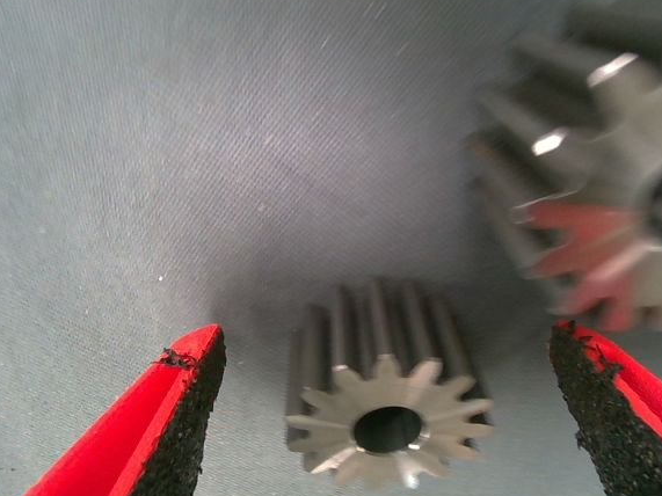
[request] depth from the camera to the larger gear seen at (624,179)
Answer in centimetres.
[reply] 6.1
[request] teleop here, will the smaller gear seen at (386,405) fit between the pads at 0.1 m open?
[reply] yes
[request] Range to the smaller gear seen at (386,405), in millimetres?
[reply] 85
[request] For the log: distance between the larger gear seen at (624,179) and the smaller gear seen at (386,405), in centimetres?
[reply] 5.7
